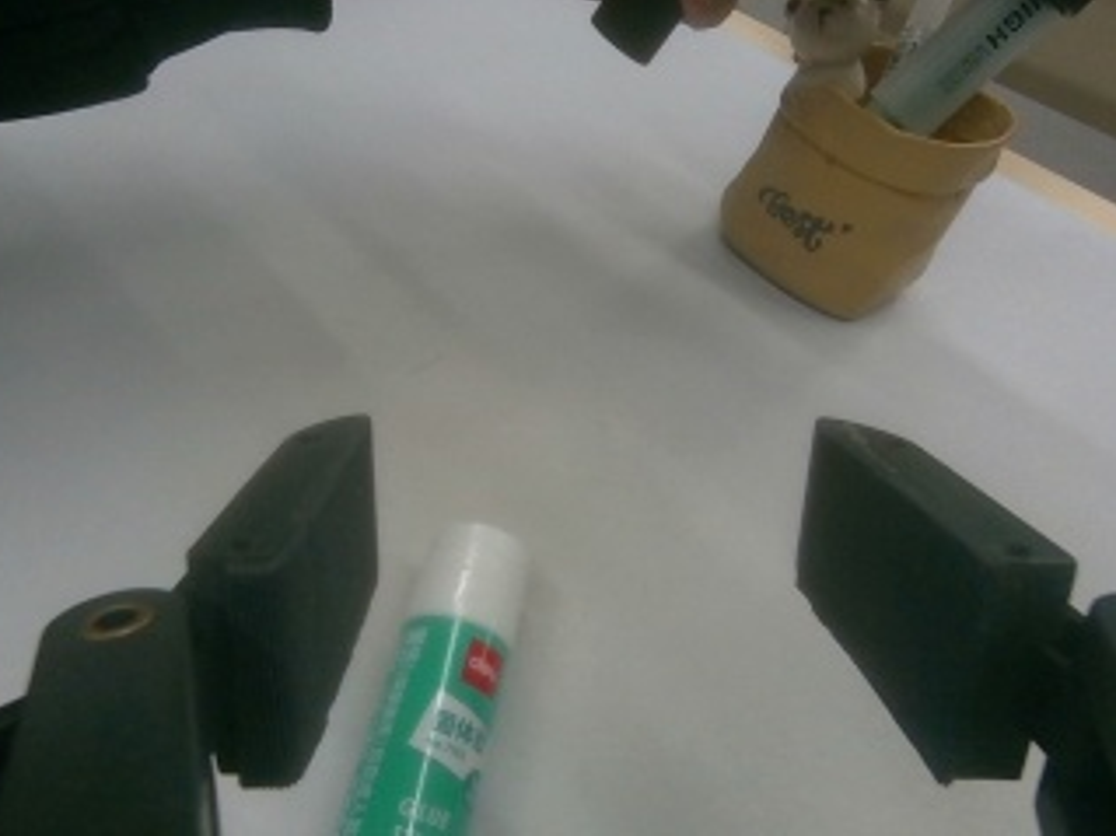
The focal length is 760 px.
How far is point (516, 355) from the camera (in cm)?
26.1
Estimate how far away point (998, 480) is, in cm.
25.4
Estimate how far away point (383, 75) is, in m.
0.382
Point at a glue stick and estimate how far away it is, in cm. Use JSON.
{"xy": [411, 799], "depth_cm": 14.0}
